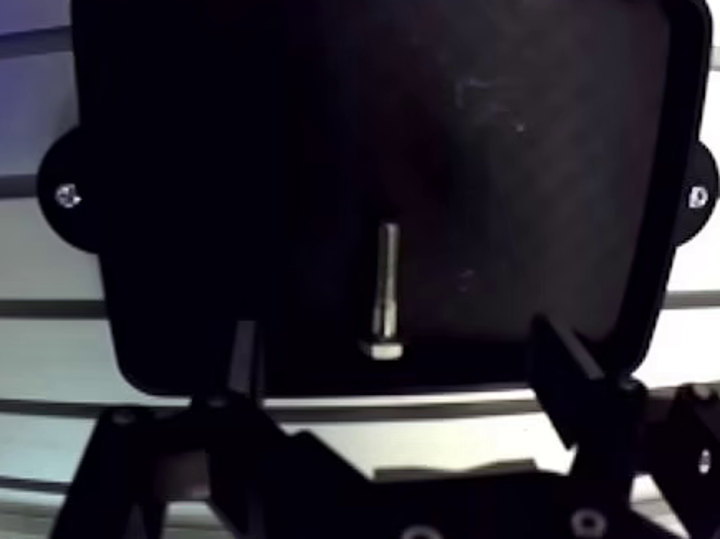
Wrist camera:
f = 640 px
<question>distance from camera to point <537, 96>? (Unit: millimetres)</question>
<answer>194mm</answer>
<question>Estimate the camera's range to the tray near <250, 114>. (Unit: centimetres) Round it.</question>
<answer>19cm</answer>
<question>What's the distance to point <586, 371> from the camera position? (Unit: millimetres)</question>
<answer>144mm</answer>
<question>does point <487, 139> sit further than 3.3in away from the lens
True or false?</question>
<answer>True</answer>
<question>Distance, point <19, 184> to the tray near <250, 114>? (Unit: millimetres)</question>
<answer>89mm</answer>
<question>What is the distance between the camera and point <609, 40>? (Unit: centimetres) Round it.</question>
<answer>19cm</answer>
